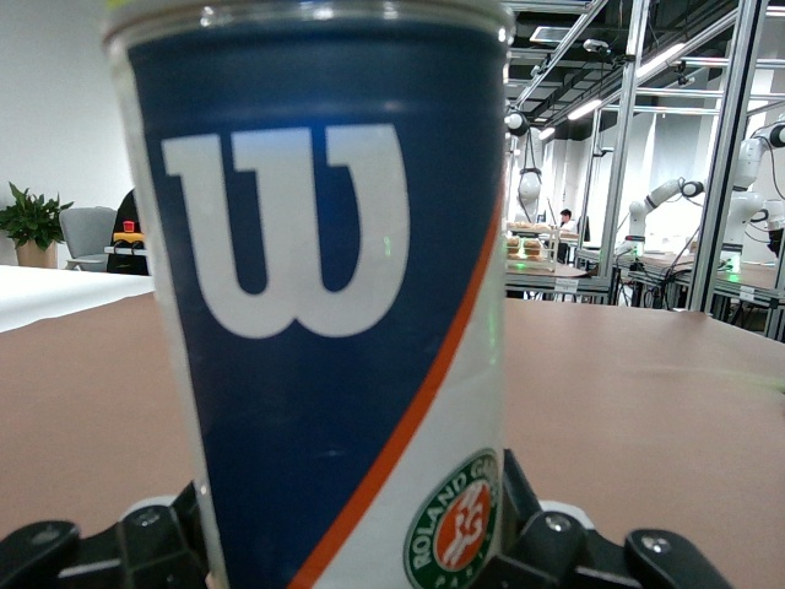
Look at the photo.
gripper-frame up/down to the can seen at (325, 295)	up: 71 mm
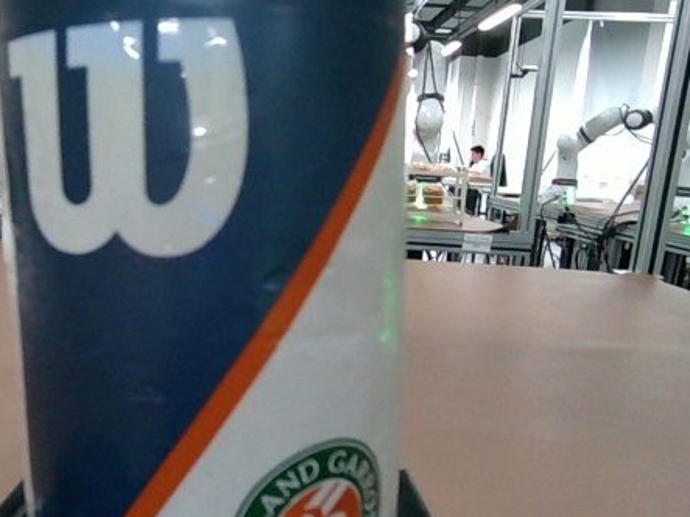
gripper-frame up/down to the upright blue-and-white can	up: 70 mm
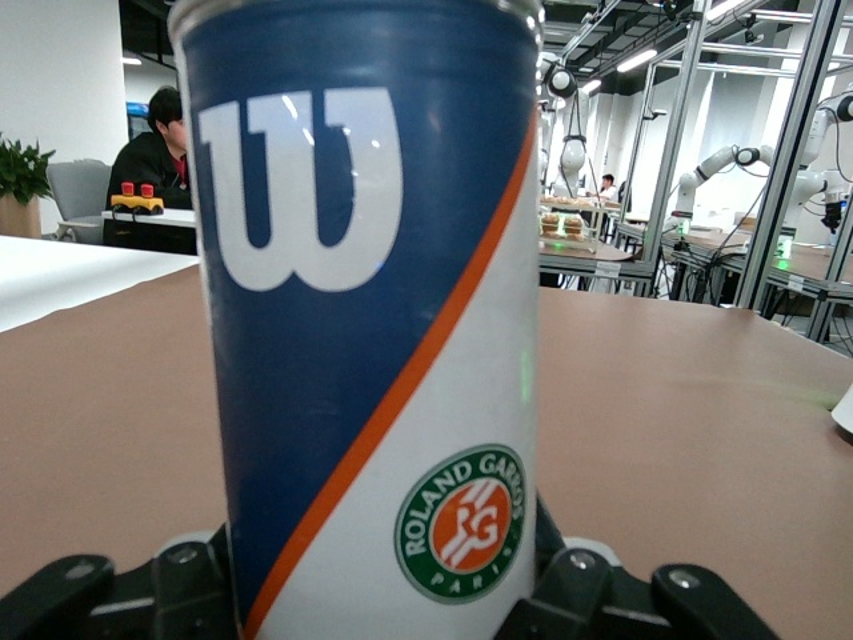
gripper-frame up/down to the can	up: 72 mm
